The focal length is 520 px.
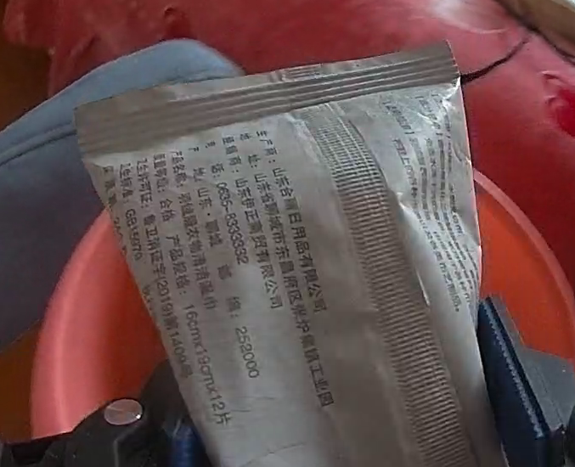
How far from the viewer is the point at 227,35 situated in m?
0.35

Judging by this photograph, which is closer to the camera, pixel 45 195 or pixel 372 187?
pixel 372 187

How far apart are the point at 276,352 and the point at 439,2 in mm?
326

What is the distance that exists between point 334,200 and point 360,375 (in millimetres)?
33

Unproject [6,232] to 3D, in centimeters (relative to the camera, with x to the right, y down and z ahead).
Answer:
(-14.0, 0.3, 23.2)

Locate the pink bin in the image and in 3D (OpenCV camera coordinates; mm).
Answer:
(99, 305), at (-69, 27, 183)

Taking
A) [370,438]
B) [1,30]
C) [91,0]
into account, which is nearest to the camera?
[370,438]

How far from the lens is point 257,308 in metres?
0.09

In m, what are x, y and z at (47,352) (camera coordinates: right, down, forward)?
(-0.081, 0.041, 0.159)

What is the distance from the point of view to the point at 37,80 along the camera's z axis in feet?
2.67

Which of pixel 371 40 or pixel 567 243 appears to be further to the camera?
pixel 371 40

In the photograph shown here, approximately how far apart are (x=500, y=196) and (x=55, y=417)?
0.659 feet

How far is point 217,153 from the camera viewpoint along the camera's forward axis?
9.9 cm

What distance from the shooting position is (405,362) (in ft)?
0.30

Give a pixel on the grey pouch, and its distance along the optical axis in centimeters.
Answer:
(312, 305), 9.2 centimeters

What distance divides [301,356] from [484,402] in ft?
0.12

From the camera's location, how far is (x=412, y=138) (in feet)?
0.35

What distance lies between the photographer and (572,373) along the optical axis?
8.3 cm

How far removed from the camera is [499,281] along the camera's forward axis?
23.2 cm
